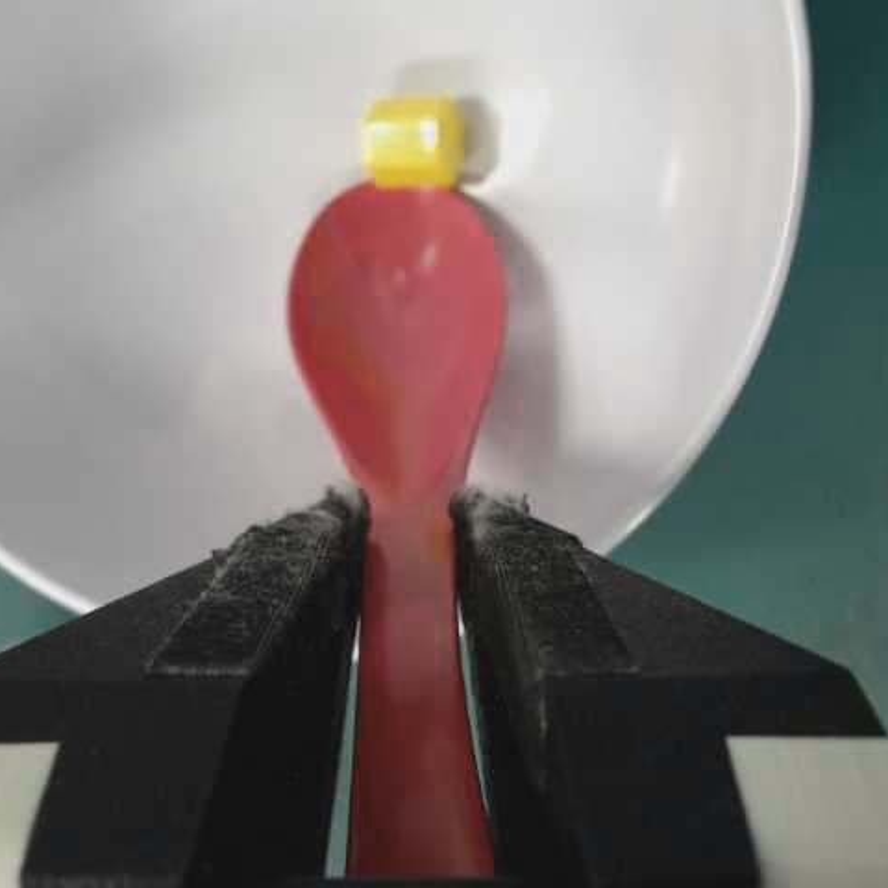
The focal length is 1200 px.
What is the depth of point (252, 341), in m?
0.228
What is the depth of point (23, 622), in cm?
26.7
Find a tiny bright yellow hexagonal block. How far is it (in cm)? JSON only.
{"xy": [413, 139], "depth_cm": 20.6}
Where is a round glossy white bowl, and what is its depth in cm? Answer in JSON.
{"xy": [65, 278], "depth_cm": 21.6}
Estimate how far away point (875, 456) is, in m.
0.224
